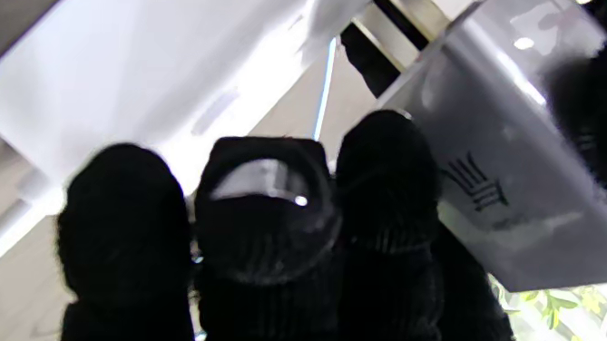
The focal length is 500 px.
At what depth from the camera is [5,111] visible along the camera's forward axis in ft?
0.337

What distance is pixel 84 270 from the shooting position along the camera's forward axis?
0.071 metres

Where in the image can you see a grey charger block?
(522,157)

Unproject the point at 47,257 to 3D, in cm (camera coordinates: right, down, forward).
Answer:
(-9.2, 3.1, 18.3)

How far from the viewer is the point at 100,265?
0.230ft

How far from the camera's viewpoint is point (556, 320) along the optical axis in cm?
71.8

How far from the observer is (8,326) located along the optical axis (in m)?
0.198

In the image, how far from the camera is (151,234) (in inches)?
2.87

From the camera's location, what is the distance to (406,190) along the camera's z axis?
0.282ft

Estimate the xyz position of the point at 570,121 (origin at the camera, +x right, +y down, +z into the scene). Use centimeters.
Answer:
(4.5, -0.8, 8.1)

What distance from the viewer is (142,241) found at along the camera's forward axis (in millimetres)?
72
